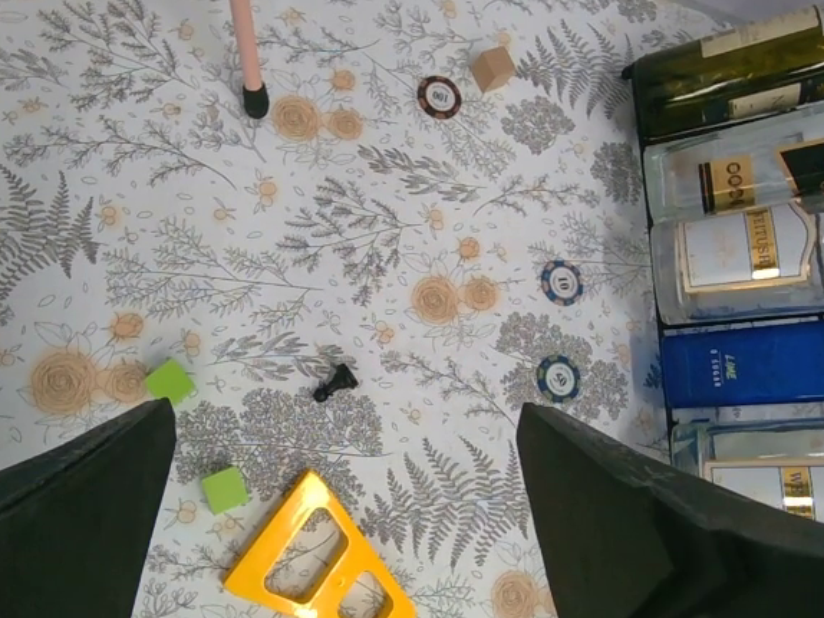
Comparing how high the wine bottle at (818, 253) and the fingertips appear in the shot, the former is higher.
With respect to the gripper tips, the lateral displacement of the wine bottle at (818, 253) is 33 cm right.
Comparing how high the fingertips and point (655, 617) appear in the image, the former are higher.
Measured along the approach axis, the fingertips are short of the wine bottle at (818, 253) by 24 cm.
